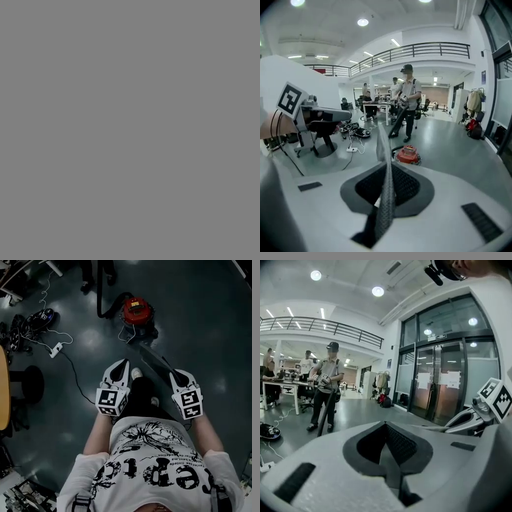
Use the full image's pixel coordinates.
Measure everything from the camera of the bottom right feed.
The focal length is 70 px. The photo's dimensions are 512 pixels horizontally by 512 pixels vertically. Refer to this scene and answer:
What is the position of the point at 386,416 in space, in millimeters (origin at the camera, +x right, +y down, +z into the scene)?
(26, 983, 2308)

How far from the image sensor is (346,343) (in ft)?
10.169

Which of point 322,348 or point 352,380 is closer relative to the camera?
point 322,348

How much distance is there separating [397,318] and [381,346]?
6.346ft

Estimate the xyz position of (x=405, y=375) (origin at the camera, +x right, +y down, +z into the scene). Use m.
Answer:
(0.885, -0.448, 3.222)

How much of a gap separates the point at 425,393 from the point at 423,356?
1373 millimetres

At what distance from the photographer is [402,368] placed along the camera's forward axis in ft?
11.216

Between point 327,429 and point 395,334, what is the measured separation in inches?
182.50

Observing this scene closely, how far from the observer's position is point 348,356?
4.826m

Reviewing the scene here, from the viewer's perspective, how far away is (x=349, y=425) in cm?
148.1

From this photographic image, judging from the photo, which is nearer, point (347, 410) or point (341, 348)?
point (347, 410)

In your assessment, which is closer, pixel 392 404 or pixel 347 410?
pixel 347 410

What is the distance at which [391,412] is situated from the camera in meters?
2.639

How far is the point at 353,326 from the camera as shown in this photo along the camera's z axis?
3.312 metres

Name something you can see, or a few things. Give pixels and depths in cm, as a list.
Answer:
- person [331,369]: 106.2 cm

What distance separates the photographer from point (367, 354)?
150.45 inches

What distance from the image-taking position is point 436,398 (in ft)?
6.708

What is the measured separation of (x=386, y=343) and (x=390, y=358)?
1147 mm
